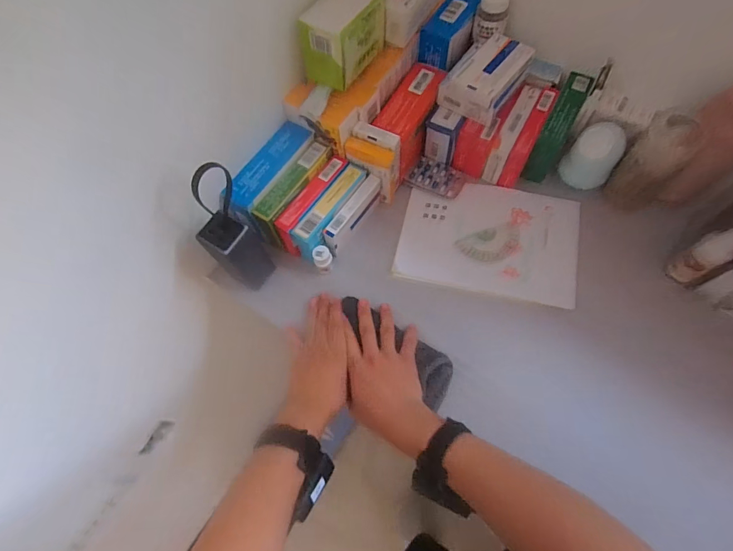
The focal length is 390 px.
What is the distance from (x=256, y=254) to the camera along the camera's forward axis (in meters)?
0.58

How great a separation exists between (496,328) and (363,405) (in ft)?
0.73

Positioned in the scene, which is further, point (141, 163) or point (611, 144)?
point (611, 144)

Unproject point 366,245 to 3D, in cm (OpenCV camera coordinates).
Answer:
(0.0, -4.5, 59.2)

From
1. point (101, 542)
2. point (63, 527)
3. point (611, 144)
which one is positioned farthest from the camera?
point (101, 542)

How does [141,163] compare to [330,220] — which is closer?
[141,163]

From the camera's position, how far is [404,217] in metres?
0.60

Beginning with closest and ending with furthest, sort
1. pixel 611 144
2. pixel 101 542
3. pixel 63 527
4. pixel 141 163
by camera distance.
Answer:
1. pixel 141 163
2. pixel 611 144
3. pixel 63 527
4. pixel 101 542

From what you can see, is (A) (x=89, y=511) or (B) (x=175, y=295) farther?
(A) (x=89, y=511)

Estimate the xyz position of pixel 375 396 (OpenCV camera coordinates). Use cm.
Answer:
(1.0, 14.6, 47.0)

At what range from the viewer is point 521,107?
58.2cm

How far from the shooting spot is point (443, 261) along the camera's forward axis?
0.58 meters

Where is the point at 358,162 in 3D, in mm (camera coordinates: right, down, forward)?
(-11, -161, 555)

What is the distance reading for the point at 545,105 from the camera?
57.5 centimetres

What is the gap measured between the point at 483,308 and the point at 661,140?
0.993ft

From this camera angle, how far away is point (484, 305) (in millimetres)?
555

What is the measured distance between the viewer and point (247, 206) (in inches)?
20.30

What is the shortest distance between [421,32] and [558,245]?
0.37 metres

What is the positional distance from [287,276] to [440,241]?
0.24 metres

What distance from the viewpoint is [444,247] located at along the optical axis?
1.929 ft

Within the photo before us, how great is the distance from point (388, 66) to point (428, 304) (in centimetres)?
33.9

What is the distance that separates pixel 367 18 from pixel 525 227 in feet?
1.17

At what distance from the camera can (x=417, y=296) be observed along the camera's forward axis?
566mm
